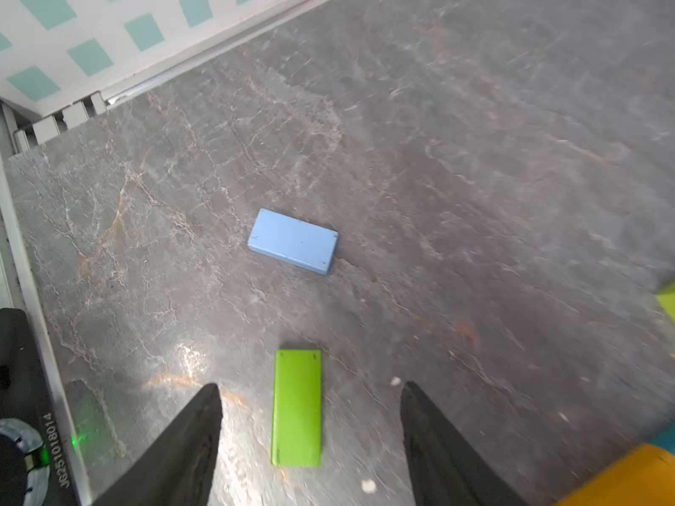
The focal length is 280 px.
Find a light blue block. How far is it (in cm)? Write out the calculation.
Location: (285, 238)
Edge pixels: (253, 227), (332, 254)
Size in the image = √((332 − 253)² + (254 − 227)²) = 83 px
Real size ≈ 6.0 cm
Depth = focal length × real size ÷ size in the image = 280 × 6.0 ÷ 83 = 20.2 cm
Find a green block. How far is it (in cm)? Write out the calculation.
Location: (297, 383)
Edge pixels: (273, 408), (320, 408)
Size in the image = 320 − 273 = 47 px
Real size ≈ 2.9 cm
Depth = focal length × real size ÷ size in the image = 280 × 2.9 ÷ 47 = 17.3 cm
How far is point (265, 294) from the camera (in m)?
0.209
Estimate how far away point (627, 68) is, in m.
0.255
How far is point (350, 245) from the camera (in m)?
0.217
